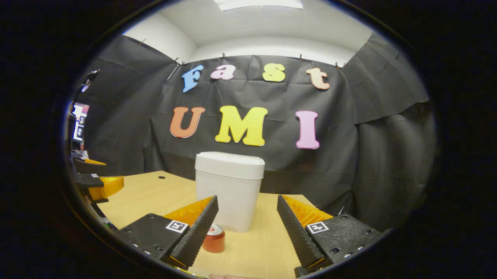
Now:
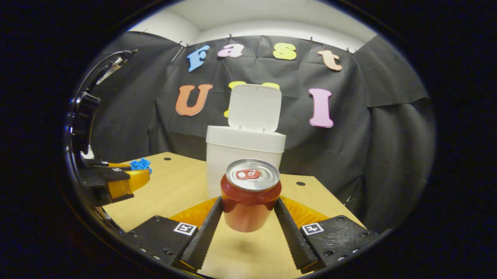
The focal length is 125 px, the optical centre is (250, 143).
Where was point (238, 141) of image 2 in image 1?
[223, 169]
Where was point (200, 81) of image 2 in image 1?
[193, 103]
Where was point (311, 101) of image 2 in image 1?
[297, 124]
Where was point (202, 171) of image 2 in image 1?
[193, 191]
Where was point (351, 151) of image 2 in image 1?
[340, 169]
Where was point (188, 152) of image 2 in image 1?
[182, 172]
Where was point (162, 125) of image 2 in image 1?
[157, 144]
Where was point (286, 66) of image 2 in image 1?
[274, 88]
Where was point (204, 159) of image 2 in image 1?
[196, 179]
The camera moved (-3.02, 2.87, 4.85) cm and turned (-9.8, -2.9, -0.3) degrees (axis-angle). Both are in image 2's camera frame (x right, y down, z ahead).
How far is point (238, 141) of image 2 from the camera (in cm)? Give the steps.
In image 1: (223, 169)
Lens distortion: small
Without the rotation = (223, 169) rotated by (9.8, 2.9, 0.3) degrees = (230, 147)
Disparity in x = 230 - 238 = -8 px, too small to triangulate
Estimated depth ≈ 28.0 cm
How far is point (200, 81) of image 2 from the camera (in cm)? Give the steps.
In image 1: (193, 103)
Lens distortion: too large to triangulate
Estimated depth ≈ 82.7 cm
